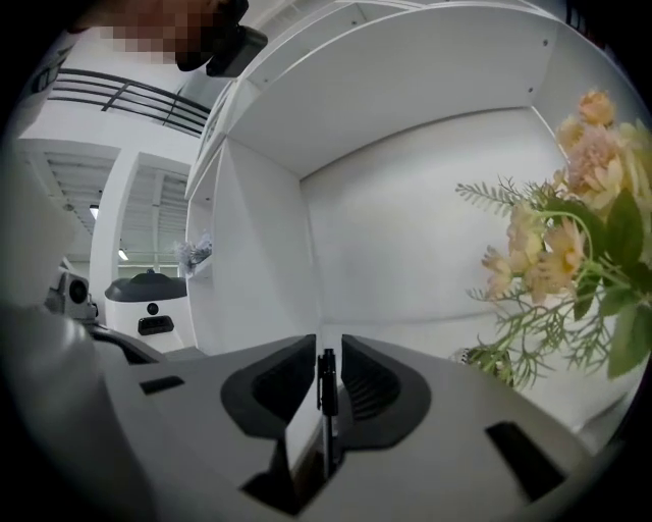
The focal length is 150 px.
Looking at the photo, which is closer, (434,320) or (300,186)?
(434,320)

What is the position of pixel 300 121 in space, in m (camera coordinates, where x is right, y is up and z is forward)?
(-0.055, 0.275, 0.241)

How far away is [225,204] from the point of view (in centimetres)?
22.4

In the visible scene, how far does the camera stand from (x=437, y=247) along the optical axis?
0.258m

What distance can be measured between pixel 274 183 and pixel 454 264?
422mm

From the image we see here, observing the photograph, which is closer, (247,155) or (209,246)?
(247,155)

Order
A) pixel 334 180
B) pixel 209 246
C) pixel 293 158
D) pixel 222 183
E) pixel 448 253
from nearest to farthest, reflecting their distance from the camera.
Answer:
pixel 222 183, pixel 448 253, pixel 209 246, pixel 293 158, pixel 334 180

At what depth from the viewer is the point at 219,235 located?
0.689ft

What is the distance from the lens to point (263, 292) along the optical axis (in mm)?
259

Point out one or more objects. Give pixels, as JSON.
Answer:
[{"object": "thin black pen", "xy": [326, 400]}]

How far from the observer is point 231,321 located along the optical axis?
19.9 cm

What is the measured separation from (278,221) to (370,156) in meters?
0.275

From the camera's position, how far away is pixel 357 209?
35.2 cm

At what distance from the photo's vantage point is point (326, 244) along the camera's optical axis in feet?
1.292

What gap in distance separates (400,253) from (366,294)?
0.379 ft

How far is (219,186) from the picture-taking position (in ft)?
0.711

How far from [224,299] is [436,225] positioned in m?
0.389

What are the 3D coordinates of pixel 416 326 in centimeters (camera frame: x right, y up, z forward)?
(17.2, -13.0, 26.3)
